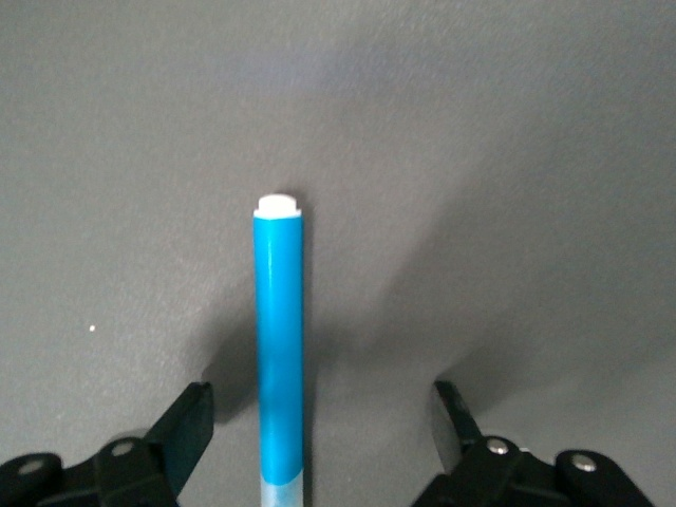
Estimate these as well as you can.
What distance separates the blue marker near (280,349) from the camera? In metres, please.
0.129 m
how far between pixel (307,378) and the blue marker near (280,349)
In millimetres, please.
22 mm
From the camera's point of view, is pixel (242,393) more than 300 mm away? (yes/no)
no
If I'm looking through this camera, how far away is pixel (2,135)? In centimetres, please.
13.4 cm
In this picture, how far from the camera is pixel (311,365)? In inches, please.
5.6 in
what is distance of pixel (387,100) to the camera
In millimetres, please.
128 mm
